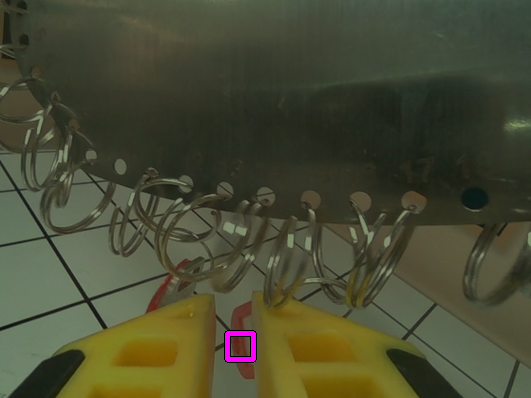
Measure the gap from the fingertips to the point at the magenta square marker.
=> The fingertips are 10.9 in from the point at the magenta square marker.
